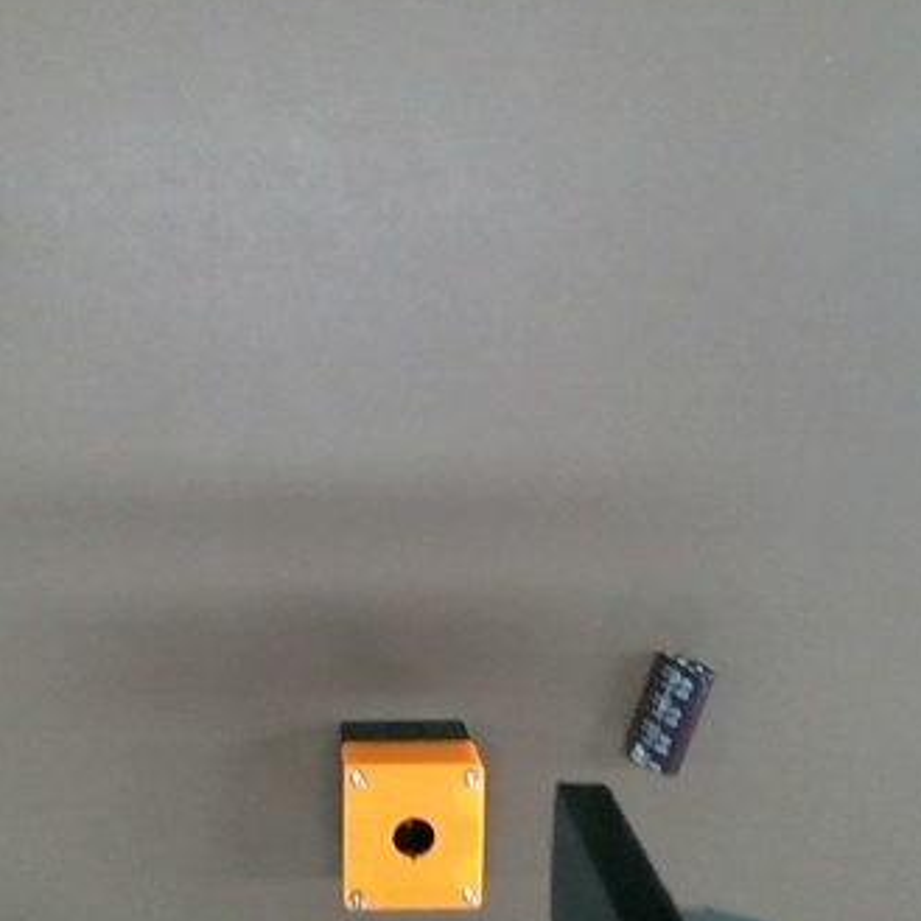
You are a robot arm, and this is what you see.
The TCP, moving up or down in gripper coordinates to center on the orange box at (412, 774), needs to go 16.8 centimetres down.
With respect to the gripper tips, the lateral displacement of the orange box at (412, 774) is 6.3 centimetres right.
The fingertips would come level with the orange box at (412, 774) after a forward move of 37.3 centimetres.
